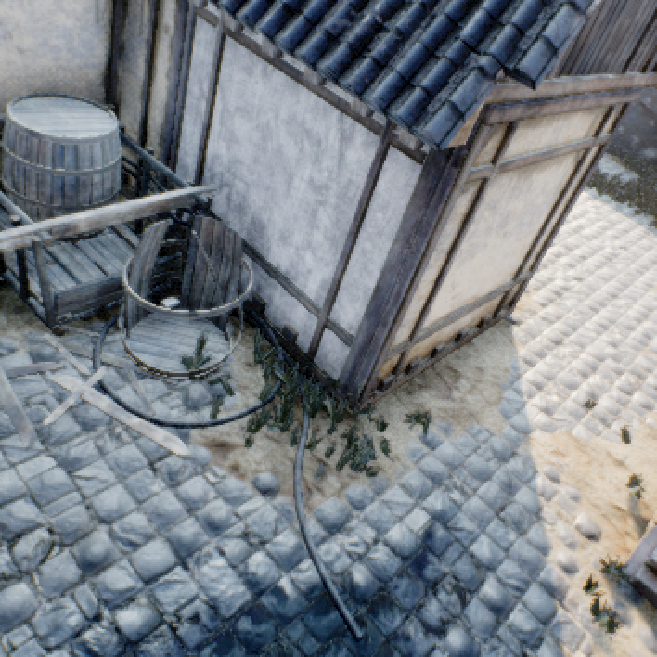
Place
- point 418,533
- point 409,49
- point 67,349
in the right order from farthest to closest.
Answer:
point 67,349 > point 418,533 > point 409,49

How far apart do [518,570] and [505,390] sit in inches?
79.4

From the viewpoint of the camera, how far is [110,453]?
15.1ft

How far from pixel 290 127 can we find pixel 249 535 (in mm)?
3181

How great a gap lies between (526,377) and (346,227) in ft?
9.89

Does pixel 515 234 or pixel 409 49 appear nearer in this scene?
pixel 409 49

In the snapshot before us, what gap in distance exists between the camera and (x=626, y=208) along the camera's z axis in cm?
1130

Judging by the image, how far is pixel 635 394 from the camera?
683cm

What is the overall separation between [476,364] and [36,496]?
14.0 feet

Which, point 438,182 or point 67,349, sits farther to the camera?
point 67,349

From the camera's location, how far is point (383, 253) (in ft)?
15.1

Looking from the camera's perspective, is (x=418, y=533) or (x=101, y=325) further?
(x=101, y=325)

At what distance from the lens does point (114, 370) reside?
517 cm

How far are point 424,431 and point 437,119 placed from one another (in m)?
3.30

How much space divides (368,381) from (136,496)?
202cm

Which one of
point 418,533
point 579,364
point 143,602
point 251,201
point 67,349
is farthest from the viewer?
point 579,364

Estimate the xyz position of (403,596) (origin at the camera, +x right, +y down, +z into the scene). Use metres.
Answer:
(0.56, 1.88, 4.35)

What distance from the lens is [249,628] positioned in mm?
3960

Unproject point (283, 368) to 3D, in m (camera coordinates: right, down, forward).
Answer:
(-0.39, 0.34, 5.57)

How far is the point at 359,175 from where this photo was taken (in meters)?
4.52

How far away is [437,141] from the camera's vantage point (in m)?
2.88

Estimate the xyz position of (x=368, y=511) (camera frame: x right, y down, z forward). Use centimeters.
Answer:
(34, 141, 479)

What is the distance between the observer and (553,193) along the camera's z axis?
5713mm
